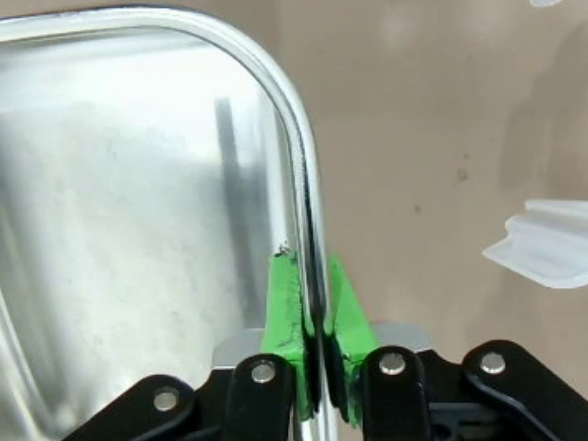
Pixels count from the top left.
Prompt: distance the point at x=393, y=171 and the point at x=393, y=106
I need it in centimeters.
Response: 2.9

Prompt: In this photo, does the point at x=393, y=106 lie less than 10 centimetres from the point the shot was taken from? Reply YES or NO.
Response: NO

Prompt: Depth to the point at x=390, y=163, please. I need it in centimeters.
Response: 26.7

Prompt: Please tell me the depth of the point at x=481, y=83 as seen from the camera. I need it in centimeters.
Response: 24.7

